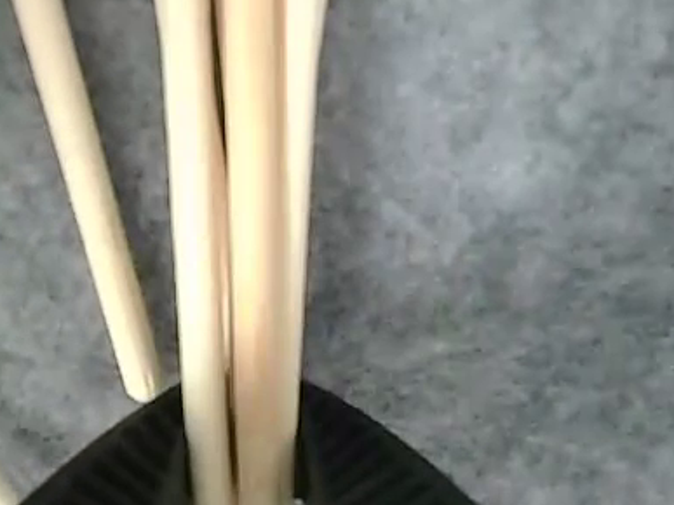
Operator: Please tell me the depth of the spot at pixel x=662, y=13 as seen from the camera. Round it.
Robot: Along the camera's viewing axis, the spot at pixel x=662, y=13 is 11 centimetres out.
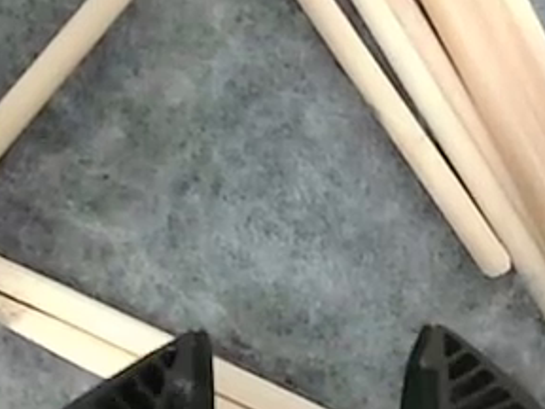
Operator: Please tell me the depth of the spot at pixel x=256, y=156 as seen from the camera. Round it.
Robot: Along the camera's viewing axis, the spot at pixel x=256, y=156 is 16 centimetres out.
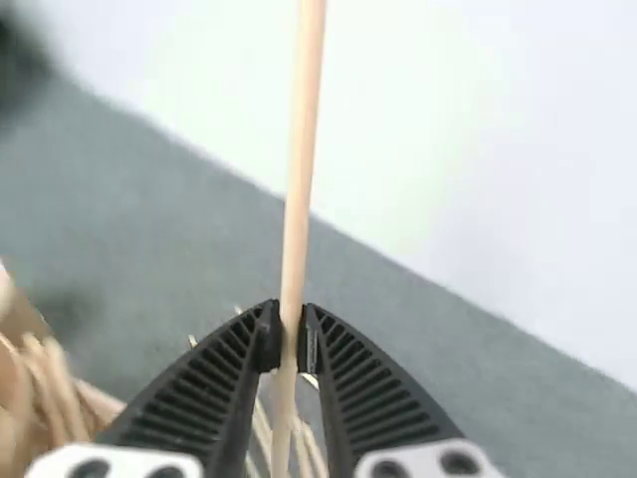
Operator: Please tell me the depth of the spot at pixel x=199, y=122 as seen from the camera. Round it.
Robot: Along the camera's viewing axis, the spot at pixel x=199, y=122 is 54 centimetres out.
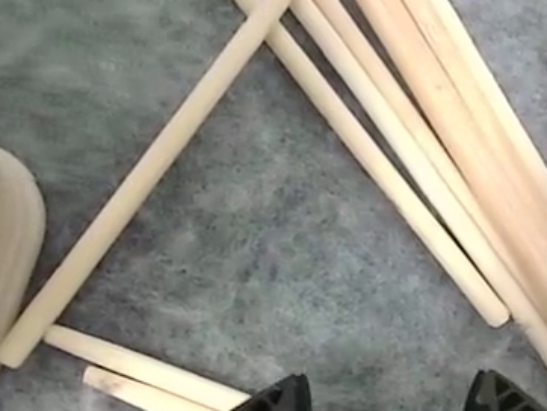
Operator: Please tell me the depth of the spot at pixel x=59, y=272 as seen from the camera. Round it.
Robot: Along the camera's viewing axis, the spot at pixel x=59, y=272 is 15 centimetres out.
